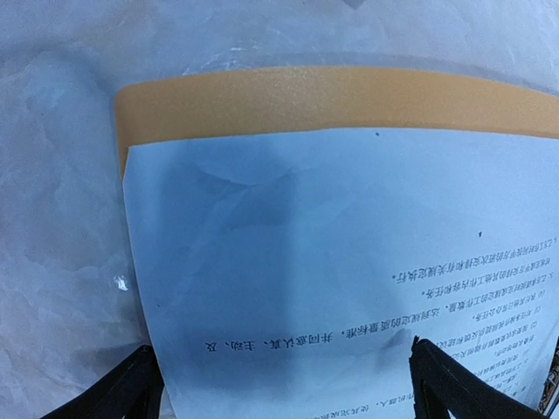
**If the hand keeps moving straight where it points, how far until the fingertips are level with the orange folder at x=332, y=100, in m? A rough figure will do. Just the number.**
0.04

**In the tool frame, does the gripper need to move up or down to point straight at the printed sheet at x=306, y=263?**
up

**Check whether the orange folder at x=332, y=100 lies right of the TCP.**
yes

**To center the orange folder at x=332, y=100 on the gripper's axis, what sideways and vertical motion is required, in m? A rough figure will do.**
0.01 right, 0.08 up

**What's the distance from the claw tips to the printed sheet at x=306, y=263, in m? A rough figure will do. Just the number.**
0.03

